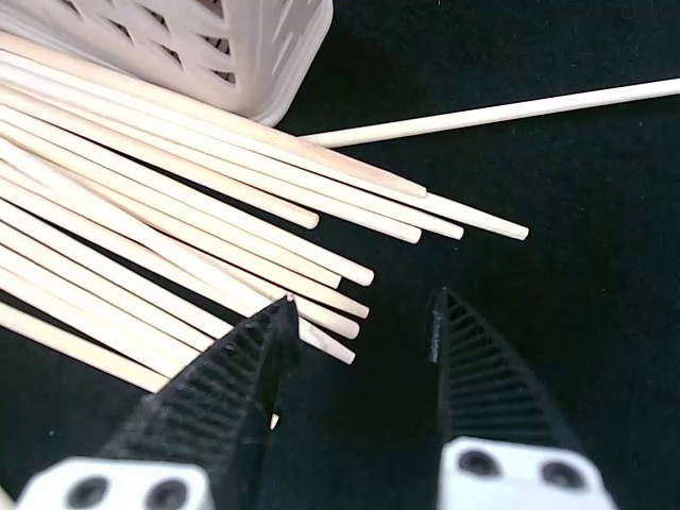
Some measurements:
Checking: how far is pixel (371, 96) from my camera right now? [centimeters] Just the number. 17.2
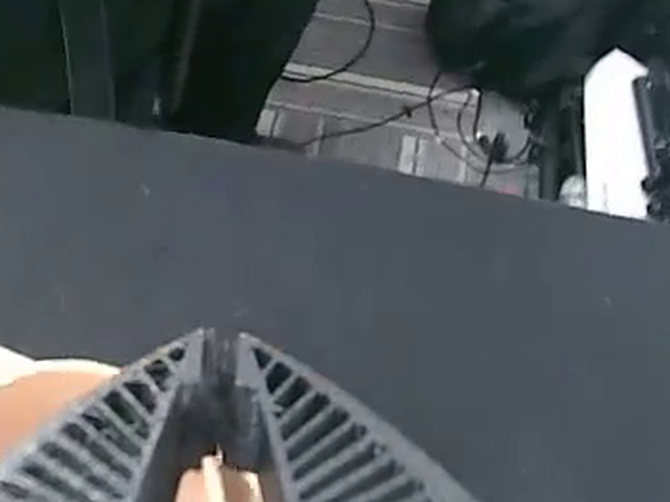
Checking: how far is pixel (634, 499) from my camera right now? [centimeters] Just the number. 37.5
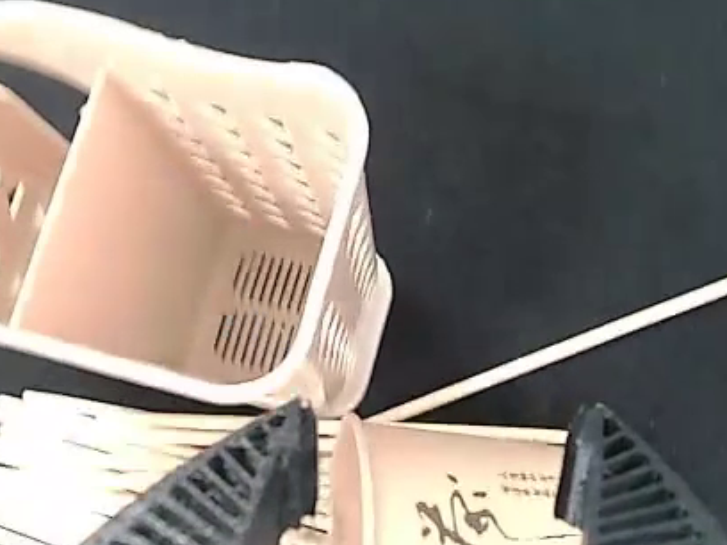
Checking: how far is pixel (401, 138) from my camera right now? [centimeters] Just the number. 32.4
